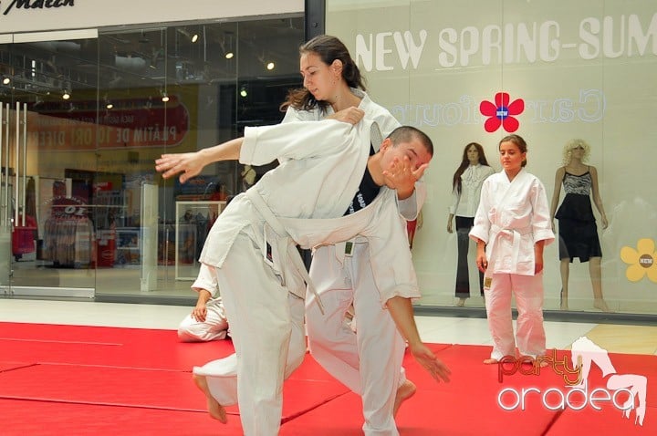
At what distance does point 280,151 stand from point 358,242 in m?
0.55

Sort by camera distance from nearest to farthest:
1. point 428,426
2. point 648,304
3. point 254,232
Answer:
point 254,232
point 428,426
point 648,304

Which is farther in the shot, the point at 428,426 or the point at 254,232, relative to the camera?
the point at 428,426

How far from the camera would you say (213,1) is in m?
8.78

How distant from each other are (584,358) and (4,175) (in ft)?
24.3

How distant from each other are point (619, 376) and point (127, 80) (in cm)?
665

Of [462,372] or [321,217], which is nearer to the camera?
[321,217]

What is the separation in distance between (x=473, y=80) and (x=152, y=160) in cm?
367

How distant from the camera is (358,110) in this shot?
2.73 meters

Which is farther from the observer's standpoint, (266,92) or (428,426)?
(266,92)

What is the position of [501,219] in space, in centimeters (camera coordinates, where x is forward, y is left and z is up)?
(517, -109, -1)

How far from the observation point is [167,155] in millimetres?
2459

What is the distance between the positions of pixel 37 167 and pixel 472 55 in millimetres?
5435

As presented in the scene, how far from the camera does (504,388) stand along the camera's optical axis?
396cm

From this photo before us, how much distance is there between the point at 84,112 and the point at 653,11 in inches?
250

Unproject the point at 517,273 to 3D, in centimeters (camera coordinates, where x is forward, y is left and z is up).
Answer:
(498, -115, -33)

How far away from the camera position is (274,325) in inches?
97.1

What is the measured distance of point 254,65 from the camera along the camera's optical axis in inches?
344

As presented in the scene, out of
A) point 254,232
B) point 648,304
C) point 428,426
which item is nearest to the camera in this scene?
point 254,232

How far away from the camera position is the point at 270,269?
2537mm

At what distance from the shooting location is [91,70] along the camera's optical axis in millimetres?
9594

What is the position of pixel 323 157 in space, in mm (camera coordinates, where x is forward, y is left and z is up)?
(2568, 16, 190)

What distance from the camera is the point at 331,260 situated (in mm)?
3053
